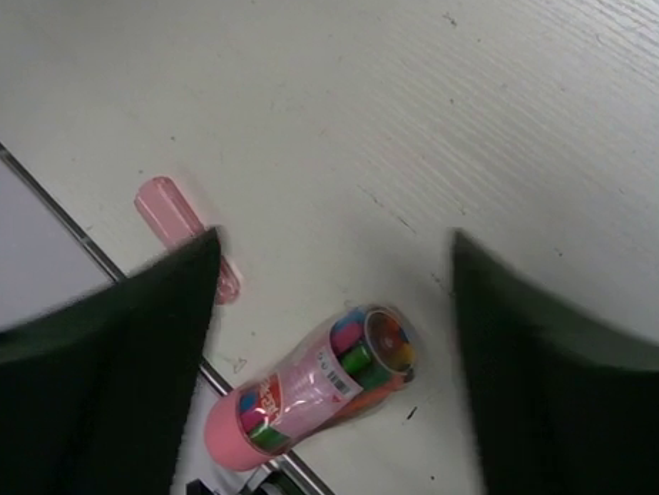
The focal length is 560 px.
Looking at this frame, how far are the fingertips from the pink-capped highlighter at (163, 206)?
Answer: Approximately 21.1 cm.
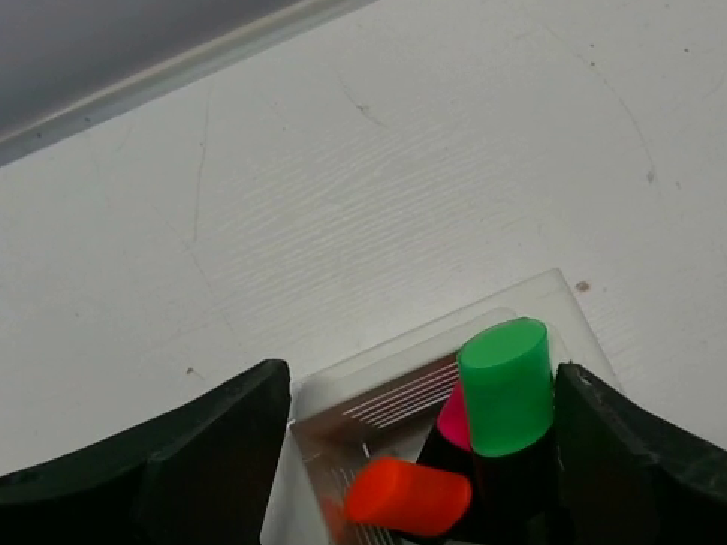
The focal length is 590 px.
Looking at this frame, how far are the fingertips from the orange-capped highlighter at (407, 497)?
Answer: Approximately 4.8 cm.
